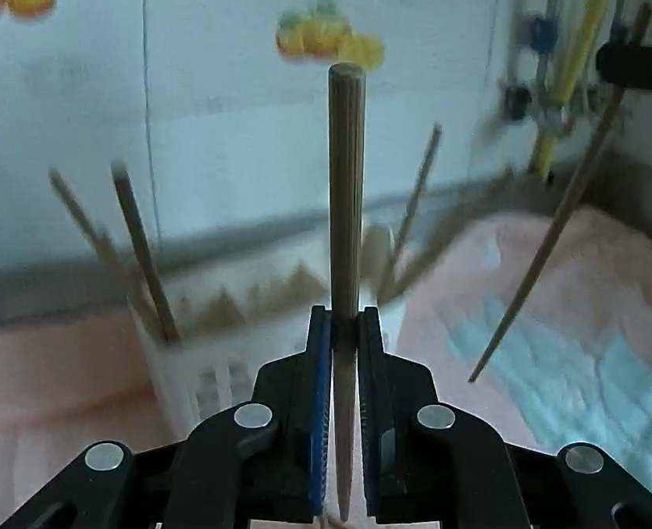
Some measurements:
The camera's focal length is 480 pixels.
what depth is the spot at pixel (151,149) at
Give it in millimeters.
Roughly 332 mm

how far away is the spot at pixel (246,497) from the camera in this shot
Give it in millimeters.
Roughly 70 mm

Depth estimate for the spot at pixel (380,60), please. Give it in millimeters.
Roughly 380 mm

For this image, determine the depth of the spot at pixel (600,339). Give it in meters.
Roughly 0.464 m

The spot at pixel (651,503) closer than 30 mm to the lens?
No

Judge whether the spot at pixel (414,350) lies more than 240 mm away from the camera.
Yes

